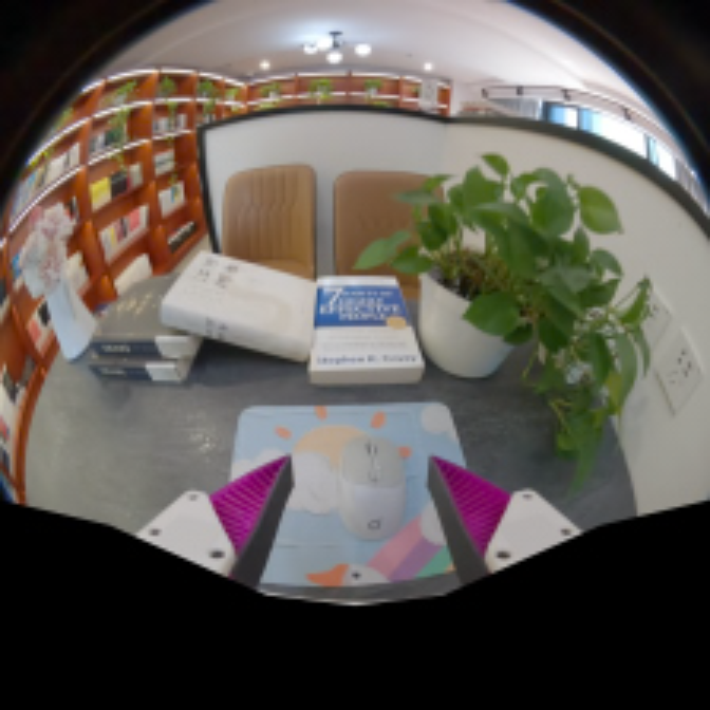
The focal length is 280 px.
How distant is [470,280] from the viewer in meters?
0.31

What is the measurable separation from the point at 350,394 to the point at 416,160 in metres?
1.16

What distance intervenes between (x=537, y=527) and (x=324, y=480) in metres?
0.23

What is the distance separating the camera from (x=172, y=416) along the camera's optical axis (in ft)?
0.97

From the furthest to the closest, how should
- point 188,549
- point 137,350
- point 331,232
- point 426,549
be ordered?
point 331,232 → point 137,350 → point 426,549 → point 188,549

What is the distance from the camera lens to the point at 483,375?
352 millimetres

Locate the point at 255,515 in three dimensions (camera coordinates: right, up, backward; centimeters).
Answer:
(-4.0, -6.4, -9.2)

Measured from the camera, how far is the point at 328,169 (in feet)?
3.36

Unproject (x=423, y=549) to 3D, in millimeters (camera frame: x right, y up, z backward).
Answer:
(64, -186, -208)

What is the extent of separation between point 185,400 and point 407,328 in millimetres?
321

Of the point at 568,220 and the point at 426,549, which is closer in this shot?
the point at 568,220

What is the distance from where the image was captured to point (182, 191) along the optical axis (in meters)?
2.06

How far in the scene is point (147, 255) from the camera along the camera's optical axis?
184.4 cm

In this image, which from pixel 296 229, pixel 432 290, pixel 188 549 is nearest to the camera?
pixel 188 549

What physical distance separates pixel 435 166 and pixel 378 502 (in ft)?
4.31

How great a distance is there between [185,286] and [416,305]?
0.37 meters

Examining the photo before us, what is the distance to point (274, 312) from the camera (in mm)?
360

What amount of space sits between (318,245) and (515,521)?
53.97 inches

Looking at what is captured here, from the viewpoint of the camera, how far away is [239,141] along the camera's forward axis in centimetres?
87.3

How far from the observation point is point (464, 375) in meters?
0.35

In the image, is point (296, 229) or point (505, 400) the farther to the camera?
point (296, 229)

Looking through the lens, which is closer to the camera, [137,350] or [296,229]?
[137,350]

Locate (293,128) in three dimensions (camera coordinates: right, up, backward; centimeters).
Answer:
(-27.0, 97.4, -86.7)
